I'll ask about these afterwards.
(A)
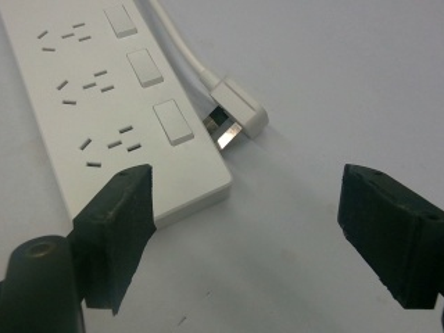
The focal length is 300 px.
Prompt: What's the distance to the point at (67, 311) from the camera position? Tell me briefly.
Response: It's 4.9 centimetres away.

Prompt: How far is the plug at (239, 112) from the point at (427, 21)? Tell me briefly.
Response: It's about 22.7 centimetres.

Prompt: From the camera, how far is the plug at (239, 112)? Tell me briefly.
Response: Close to 17.5 centimetres.

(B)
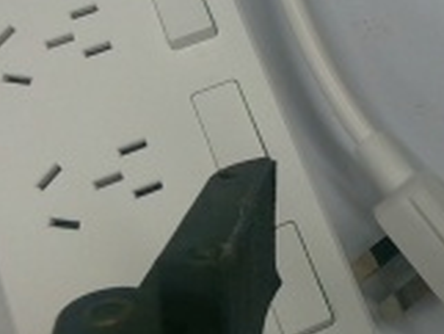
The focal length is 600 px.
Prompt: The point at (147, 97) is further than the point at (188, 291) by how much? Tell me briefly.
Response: Approximately 10.1 centimetres.

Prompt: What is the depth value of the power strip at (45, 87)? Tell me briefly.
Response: 18.0 centimetres.

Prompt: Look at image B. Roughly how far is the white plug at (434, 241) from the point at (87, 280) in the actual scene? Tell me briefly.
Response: I'd say 9.0 centimetres.

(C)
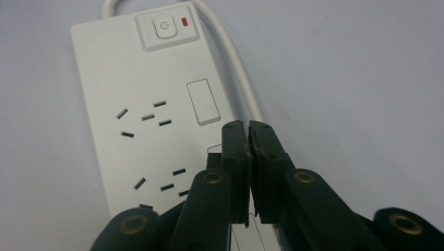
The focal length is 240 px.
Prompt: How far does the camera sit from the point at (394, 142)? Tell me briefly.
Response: That's 17.9 centimetres.

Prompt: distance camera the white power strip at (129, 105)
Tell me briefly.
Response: Around 14.6 centimetres.

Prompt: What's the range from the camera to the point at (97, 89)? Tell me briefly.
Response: Approximately 14.7 centimetres.

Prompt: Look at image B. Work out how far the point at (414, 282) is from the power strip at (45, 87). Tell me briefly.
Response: Approximately 11.7 centimetres.

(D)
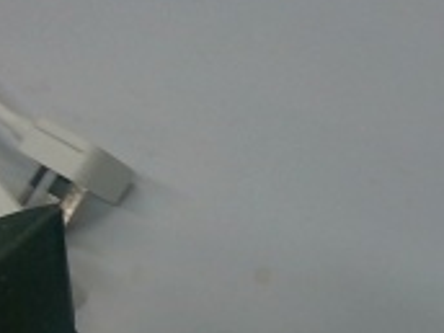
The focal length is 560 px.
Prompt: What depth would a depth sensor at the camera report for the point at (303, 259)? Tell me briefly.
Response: Roughly 21.6 centimetres from the viewpoint.

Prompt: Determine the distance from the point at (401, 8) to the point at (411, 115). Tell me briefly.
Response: About 8.9 centimetres apart.

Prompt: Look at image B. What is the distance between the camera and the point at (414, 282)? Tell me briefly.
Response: I'd estimate 16.3 centimetres.

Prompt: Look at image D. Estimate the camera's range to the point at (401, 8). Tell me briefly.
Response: 32.1 centimetres.

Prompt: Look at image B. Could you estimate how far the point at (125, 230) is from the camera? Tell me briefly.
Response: The camera is 16.7 centimetres from the point at (125, 230).

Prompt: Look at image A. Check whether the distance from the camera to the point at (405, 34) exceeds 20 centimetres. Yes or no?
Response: yes

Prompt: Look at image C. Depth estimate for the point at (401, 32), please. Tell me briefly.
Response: About 20.3 centimetres from the camera.

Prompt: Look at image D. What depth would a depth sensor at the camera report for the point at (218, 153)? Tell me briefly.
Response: Roughly 25.6 centimetres from the viewpoint.

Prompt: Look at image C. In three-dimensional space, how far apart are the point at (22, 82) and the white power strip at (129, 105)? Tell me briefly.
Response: The distance is about 8.9 centimetres.

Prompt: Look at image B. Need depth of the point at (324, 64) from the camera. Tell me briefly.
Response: Approximately 17.6 centimetres.

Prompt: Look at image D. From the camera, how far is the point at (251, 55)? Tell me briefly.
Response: Close to 30.0 centimetres.

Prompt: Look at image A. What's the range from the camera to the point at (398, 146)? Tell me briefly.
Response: That's 21.7 centimetres.

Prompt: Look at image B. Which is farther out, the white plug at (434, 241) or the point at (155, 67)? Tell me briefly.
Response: I'd go with the point at (155, 67).

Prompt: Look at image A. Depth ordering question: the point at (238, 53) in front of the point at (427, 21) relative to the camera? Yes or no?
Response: yes

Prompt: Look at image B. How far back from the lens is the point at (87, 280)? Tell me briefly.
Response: Around 16.6 centimetres.

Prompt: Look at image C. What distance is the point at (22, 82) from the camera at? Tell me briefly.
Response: 16.8 centimetres, roughly.

